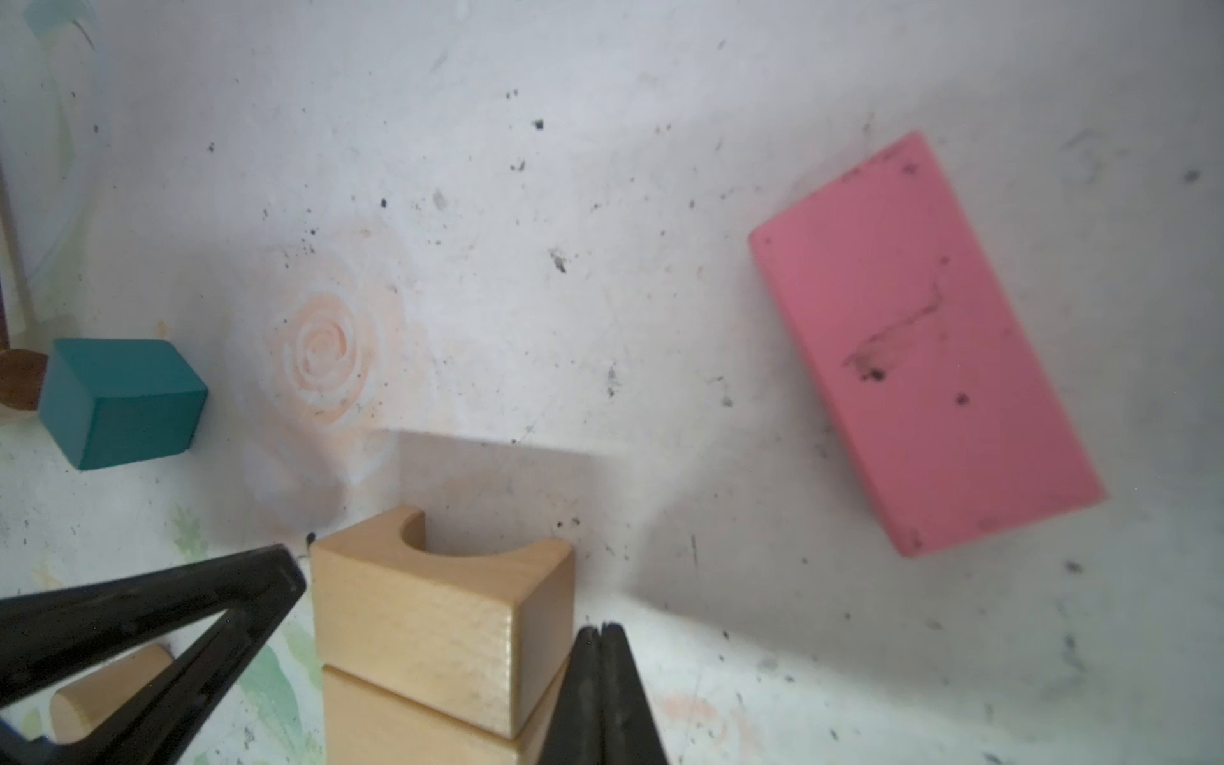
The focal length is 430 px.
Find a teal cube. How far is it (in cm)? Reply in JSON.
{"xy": [121, 405], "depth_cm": 13.9}
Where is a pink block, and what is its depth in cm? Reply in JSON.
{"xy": [958, 434], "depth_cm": 6.9}
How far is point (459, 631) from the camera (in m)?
0.090
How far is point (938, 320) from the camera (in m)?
0.069
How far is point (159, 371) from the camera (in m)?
0.154
